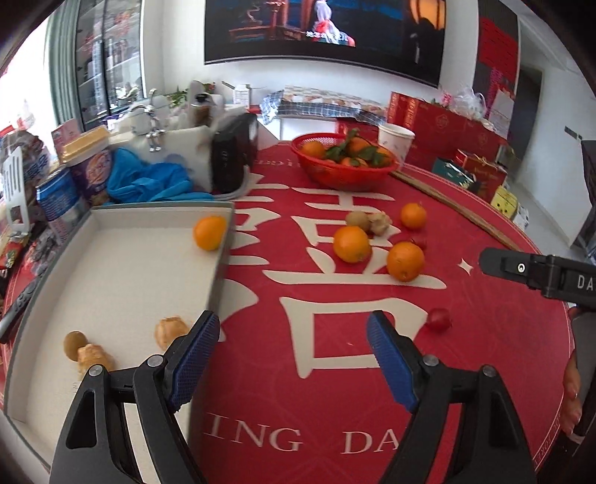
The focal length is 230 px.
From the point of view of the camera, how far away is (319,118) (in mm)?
1343

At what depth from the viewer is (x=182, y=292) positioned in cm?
18.4

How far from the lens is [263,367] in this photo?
147mm

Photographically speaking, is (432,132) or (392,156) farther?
(432,132)

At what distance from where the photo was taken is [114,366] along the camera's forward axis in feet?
0.408

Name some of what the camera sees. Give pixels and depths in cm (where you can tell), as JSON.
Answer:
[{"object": "grey tray", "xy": [220, 268], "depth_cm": 18.1}, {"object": "papery husk", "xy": [93, 356]}, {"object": "brown round fruit", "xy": [73, 343]}, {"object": "red desk", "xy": [335, 372], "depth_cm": 14.6}]

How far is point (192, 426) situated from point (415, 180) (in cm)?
45.9

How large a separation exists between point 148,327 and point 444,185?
0.536 metres

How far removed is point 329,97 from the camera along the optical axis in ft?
4.295

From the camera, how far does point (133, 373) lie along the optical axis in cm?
6.0

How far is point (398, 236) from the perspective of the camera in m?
0.256

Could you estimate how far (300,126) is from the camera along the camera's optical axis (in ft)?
4.741

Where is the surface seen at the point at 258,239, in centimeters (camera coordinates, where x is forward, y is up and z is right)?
(24.1, 1.6, -3.6)

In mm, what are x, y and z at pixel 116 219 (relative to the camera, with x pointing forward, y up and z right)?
(227, 44, -225)

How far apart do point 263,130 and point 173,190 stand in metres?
0.275

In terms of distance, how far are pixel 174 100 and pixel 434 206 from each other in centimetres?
200.2

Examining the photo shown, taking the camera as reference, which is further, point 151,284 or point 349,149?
point 349,149

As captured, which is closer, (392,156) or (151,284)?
(151,284)
